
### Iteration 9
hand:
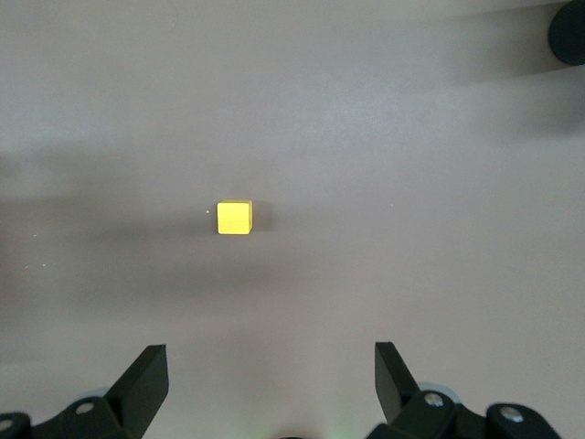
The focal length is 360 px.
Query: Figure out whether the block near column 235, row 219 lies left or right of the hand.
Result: Left.

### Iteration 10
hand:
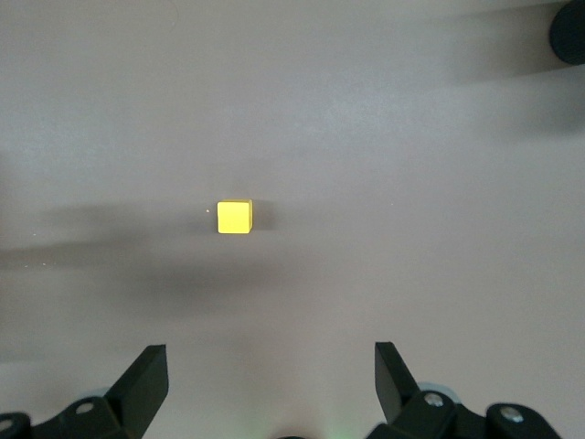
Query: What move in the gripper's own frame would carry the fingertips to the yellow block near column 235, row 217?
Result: Left: 3 inches, up: 1 inch, forward: 15 inches.
